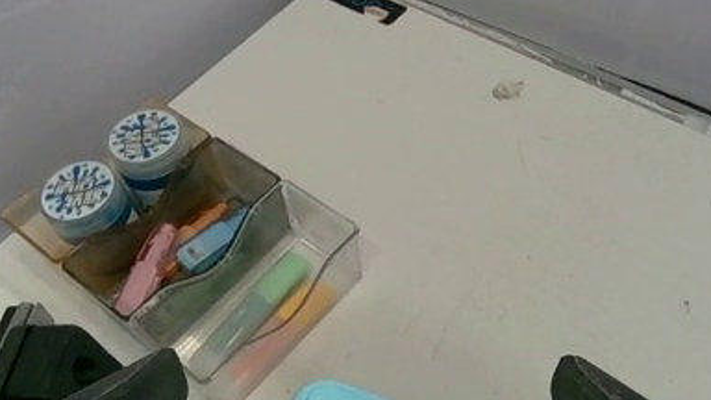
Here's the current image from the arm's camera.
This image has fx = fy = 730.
How far should I advance the hand so its fingertips are level with the highlighter near [291, 271]? (Unit: inches) Tell me briefly.
Answer:
Roughly 11.5 inches.
Where does the highlighter near [291, 271] sit, left or right, with respect to the gripper? Tell me briefly.
Answer:
The highlighter near [291, 271]? left.
